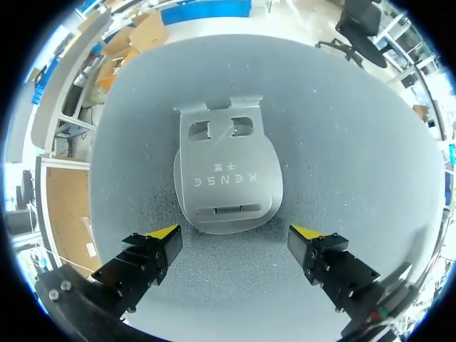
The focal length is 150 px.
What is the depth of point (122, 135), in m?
0.121
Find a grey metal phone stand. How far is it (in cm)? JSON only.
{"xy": [228, 174], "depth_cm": 9.7}
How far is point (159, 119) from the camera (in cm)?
12.0
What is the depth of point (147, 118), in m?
0.121
